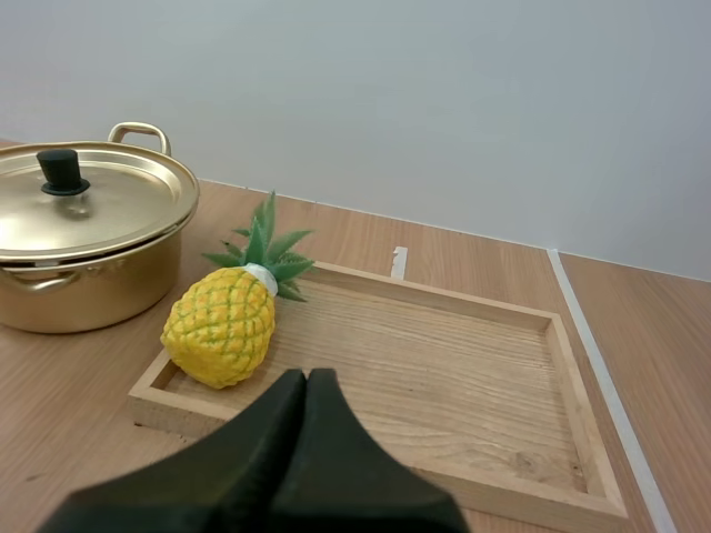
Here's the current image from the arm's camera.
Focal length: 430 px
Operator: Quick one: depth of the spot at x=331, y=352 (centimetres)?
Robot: About 29.2 cm.
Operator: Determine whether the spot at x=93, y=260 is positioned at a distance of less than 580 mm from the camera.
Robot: Yes.
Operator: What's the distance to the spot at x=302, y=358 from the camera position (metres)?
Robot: About 0.285 m.
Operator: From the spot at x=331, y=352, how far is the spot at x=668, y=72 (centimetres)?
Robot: About 36.6 cm.
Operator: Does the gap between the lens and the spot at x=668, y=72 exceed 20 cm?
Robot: Yes.
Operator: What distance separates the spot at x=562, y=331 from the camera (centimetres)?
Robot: About 32.5 cm.
